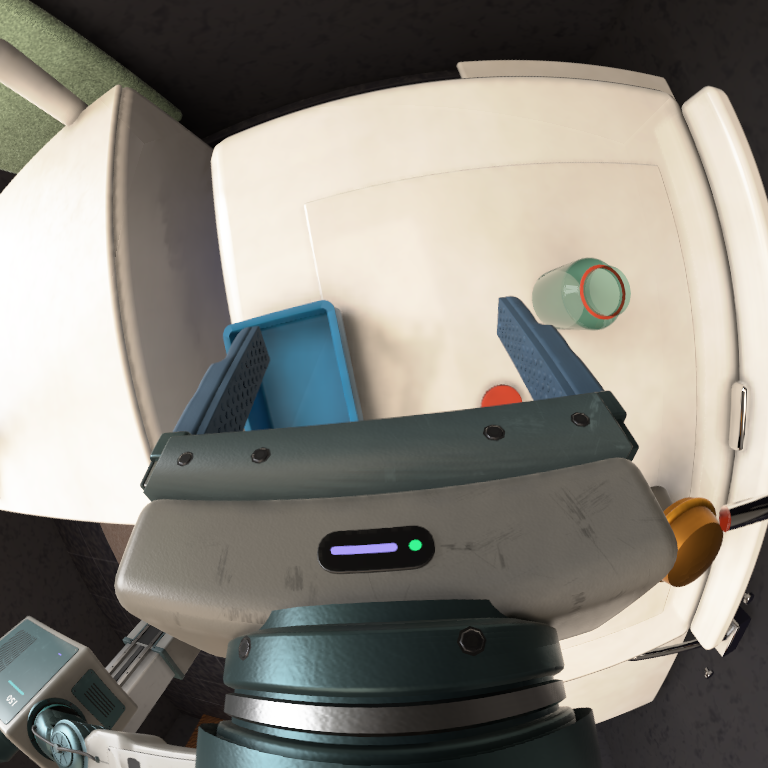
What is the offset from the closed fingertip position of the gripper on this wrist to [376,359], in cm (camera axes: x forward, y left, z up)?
(27.9, 0.7, 0.5)

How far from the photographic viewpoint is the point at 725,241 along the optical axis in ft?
1.15

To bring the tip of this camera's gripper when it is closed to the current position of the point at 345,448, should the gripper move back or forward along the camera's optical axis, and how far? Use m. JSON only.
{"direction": "back", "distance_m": 0.089}

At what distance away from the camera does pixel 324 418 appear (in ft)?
1.48

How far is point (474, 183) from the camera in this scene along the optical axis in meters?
0.39

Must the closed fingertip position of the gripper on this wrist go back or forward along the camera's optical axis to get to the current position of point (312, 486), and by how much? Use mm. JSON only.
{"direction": "back", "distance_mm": 96}

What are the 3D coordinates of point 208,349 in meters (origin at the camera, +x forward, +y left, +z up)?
(0.752, 0.406, 0.080)

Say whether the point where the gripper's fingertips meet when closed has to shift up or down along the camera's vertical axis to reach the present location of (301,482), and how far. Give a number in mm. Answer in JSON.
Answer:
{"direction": "down", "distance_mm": 45}

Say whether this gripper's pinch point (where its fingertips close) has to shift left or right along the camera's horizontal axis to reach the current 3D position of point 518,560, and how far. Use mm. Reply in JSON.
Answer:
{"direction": "right", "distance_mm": 23}

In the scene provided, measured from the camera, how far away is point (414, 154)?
39.8cm

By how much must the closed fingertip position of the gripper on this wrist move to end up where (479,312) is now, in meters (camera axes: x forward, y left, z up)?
(0.258, -0.119, 0.062)

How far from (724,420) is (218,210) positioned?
0.88 meters

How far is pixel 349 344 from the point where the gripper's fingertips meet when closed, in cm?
28.3

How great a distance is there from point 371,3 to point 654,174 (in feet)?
3.29

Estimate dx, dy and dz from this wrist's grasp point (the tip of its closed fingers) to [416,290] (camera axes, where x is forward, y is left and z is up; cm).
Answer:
(26.1, -4.2, 8.8)

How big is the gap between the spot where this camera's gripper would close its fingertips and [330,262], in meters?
0.30

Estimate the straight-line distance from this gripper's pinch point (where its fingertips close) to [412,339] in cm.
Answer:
27.5

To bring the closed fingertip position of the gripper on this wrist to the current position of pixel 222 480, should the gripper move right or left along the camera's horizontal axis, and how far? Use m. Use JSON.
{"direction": "left", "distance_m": 0.032}

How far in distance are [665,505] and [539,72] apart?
1.00 meters

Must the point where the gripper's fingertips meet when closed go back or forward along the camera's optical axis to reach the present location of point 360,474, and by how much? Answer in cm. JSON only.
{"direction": "back", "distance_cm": 9.5}
